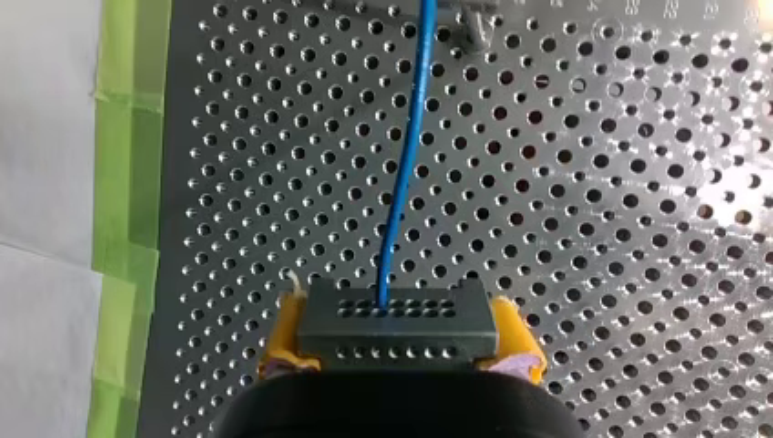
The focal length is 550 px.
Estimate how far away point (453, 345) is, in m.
0.109
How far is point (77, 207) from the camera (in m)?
0.387
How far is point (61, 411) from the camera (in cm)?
42.2
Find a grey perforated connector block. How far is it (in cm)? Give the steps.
Pixel: (432, 333)
Endpoints: (299, 324), (494, 324)
Size in the image = 494 - 299 = 195 px
Actual size ≈ 4.0 cm
Depth = focal length × actual size / size in the image = 550 × 4.0 / 195 = 11.3 cm
